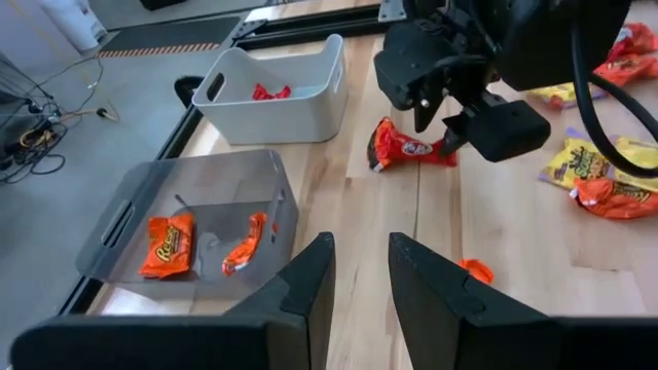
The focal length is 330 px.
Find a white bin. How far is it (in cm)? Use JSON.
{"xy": [300, 118], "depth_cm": 41.5}
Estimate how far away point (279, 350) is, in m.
0.040
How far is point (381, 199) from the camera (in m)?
0.372
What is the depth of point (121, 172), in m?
1.977
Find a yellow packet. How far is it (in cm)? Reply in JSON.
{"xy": [641, 152], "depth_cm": 31.6}
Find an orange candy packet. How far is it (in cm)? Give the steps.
Position in the image: (170, 229)
Edge pixels: (150, 243), (191, 247)
Apparent size = √((191 − 150)² + (247 − 243)²) = 41 px
True size ≈ 4.9 cm
Depth = focal length × true size ÷ apparent size = 330 × 4.9 ÷ 41 = 39.4 cm
